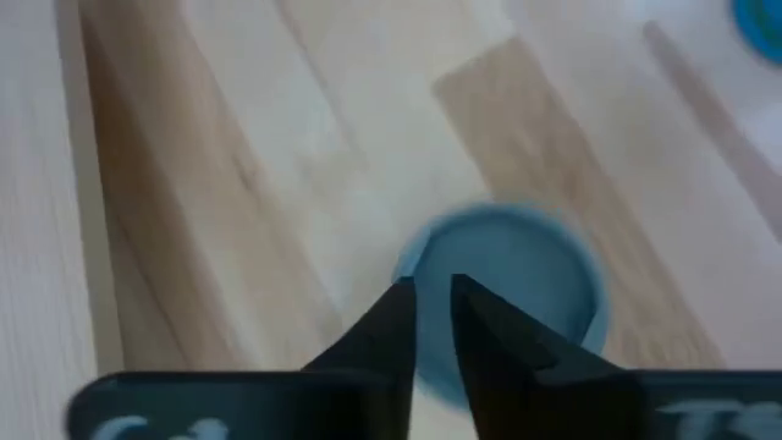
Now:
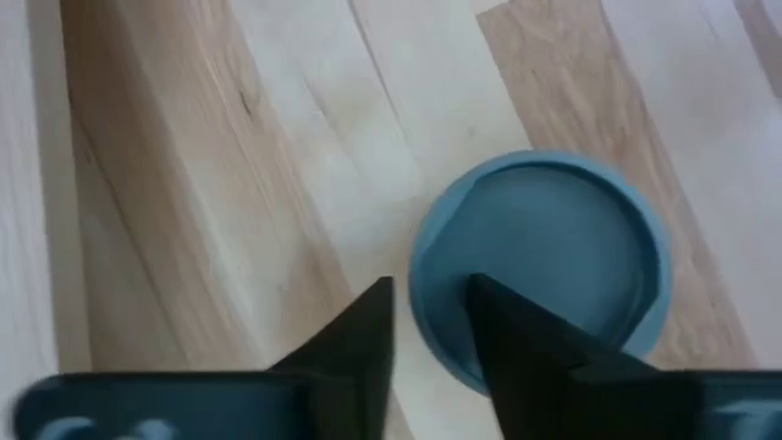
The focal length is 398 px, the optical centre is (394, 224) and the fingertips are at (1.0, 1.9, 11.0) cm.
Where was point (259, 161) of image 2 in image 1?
[259, 227]
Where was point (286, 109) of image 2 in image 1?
[277, 180]
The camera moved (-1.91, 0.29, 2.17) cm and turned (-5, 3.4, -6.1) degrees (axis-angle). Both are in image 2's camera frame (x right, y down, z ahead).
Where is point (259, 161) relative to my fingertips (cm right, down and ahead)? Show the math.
In image 1: (259, 227)
Lens distortion: small
Corrected for the turn = (259, 227) rotated by (5, -3.4, 6.1) degrees = (234, 176)
Shift in x = 234 - 259 = -25 px
Pixels from centre = 234 - 394 = -160 px
Depth = (focal length × move right - pixels from centre × move ahead) / shift = (398 × (-1.91) - (-160) × 2.17) / (-25) = (-760.18 - (-347.2)) / (-25) = -412.98 / (-25) = 16.5 cm
Right of the camera = (x - centre x) × depth / focal length = (259 - 394) × 16.5 / 398 = -5.6 cm
Down from the camera = (y - centre y) × depth / focal length = (161 - 224) × 16.5 / 398 = -2.6 cm
Offset = (right, down, depth) - fingertips = (-5.6, -2.6, 16.5) - (1.0, 1.9, 11.0) = (-6.6, -4.5, 5.5) cm
Between the fingers? no
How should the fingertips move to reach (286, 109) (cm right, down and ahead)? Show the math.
In image 1: (277, 180)
Lens distortion: small
Corrected for the turn = (277, 180) rotated by (5, -3.4, 6.1) degrees = (256, 129)
Shift in x = 256 - 286 = -30 px
Pixels from centre = 256 - 394 = -138 px
Depth = (focal length × move right - pixels from centre × move ahead) / shift = (398 × (-1.91) - (-138) × 2.17) / (-30) = (-760.18 - (-299.46)) / (-30) = -460.72 / (-30) = 15.4 cm
Right of the camera = (x - centre x) × depth / focal length = (286 - 394) × 15.4 / 398 = -4.2 cm
Down from the camera = (y - centre y) × depth / focal length = (109 - 224) × 15.4 / 398 = -4.4 cm
Offset = (right, down, depth) - fingertips = (-4.2, -4.4, 15.4) - (1.0, 1.9, 11.0) = (-5.2, -6.3, 4.4) cm
Between the fingers? no
